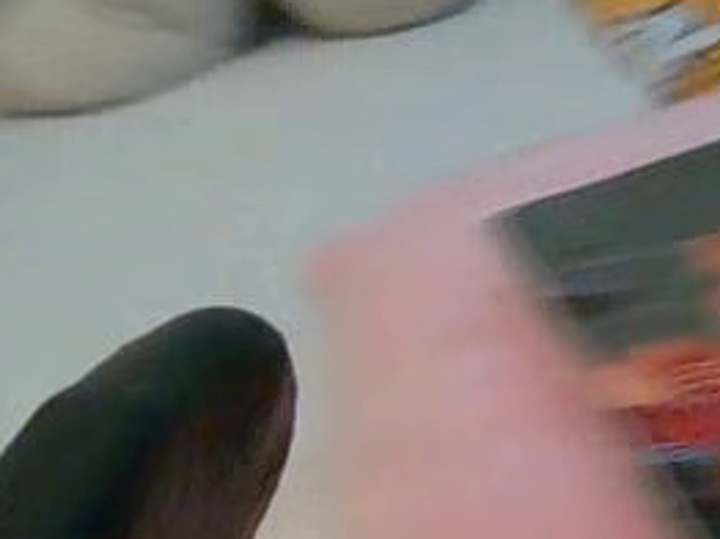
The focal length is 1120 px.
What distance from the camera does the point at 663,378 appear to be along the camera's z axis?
17.9cm

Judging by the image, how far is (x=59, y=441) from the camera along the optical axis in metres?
0.079

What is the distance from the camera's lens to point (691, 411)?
0.170 meters

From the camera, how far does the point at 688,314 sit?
191mm

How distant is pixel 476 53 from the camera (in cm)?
85.1

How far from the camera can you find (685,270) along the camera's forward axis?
0.663 feet

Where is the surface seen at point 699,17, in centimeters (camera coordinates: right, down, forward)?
(24.3, -18.1, 77.6)

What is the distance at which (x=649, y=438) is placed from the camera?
0.552 ft

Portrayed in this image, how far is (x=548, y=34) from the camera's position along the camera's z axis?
0.845 meters

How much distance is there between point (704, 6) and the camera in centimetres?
79.6
